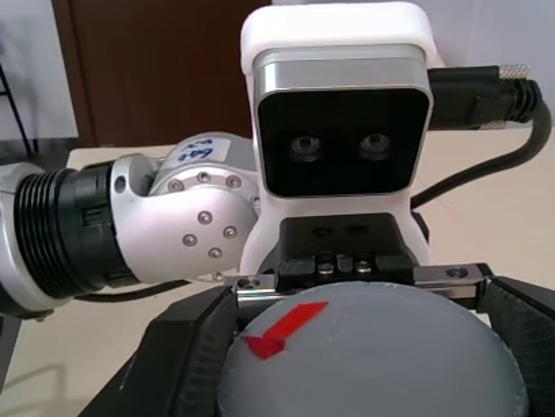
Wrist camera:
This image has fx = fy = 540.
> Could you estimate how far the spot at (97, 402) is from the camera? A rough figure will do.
roughly 7 centimetres
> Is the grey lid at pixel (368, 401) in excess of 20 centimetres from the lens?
no
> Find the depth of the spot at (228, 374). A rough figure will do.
roughly 8 centimetres
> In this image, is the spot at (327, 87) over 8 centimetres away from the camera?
yes
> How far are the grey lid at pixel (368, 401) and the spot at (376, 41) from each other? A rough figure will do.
roughly 8 centimetres
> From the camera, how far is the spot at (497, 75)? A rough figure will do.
roughly 14 centimetres
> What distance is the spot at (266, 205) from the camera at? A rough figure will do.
roughly 15 centimetres
